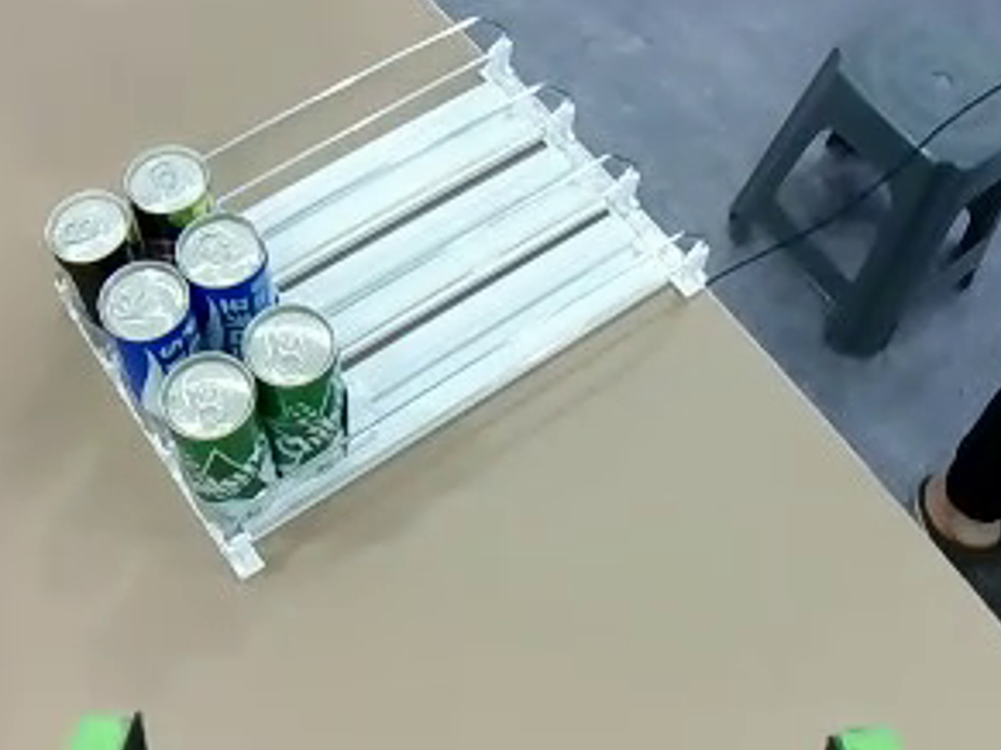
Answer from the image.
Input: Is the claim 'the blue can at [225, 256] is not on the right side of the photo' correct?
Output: yes
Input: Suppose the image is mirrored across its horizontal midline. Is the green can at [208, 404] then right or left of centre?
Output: left
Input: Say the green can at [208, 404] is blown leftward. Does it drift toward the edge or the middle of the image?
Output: the edge
